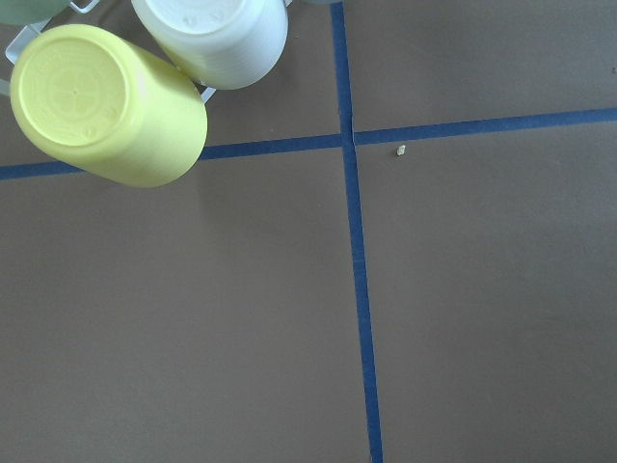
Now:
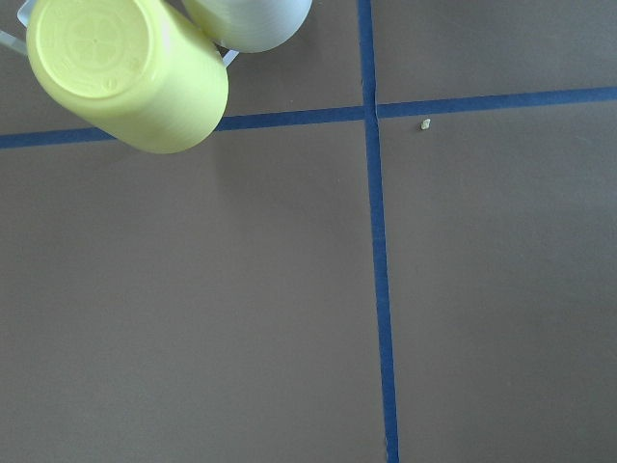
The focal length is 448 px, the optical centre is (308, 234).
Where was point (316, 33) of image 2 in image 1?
[294, 65]
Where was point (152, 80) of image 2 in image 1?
[129, 128]
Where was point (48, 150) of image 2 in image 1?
[36, 182]
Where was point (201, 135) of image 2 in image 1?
[183, 169]
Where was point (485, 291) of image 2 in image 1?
[463, 310]
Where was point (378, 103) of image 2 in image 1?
[355, 131]
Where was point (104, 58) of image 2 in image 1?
[83, 108]
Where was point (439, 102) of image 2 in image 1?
[413, 129]
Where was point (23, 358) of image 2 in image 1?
[13, 384]
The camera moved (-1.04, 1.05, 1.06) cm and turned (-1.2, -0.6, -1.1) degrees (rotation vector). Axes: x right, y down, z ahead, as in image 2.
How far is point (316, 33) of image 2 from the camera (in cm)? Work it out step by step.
In image 1: (294, 65)
Lens distortion: small
With the camera's turn undone = (294, 65) rotated by (1.2, 0.6, 1.1) degrees = (302, 54)
Shift in y = 54 - 33 = 21 px
Pixels from centre = 54 - 234 = -180 px
Depth = (focal length · move down - pixels from centre · move ahead) / shift = (448 · 1.05 - (-180) · 1.06) / 21 = (470.4 - (-190.8)) / 21 = 661.2 / 21 = 31.5 cm
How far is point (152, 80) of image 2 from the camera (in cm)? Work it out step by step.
In image 1: (129, 128)
Lens distortion: small
With the camera's turn undone = (129, 128) rotated by (1.2, 0.6, 1.1) degrees = (136, 115)
Shift in y = 115 - 80 = 35 px
Pixels from centre = 115 - 234 = -119 px
Depth = (focal length · move down - pixels from centre · move ahead) / shift = (448 · 1.05 - (-119) · 1.06) / 35 = (470.4 - (-126.14)) / 35 = 596.54 / 35 = 17.0 cm
